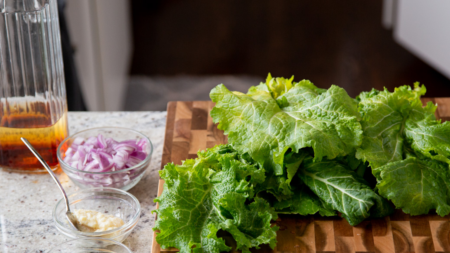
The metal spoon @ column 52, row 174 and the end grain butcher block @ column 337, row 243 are 30 centimeters apart.
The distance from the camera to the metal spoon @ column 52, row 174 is 87 centimeters.
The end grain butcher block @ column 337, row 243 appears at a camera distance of 80 centimeters.
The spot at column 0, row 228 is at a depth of 87 centimeters.
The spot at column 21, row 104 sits 92 centimeters from the camera.
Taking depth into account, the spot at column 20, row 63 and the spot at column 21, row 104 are 4 centimeters apart.
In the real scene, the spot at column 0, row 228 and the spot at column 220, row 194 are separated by 24 centimeters, point to point.
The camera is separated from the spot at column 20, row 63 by 90 centimeters.
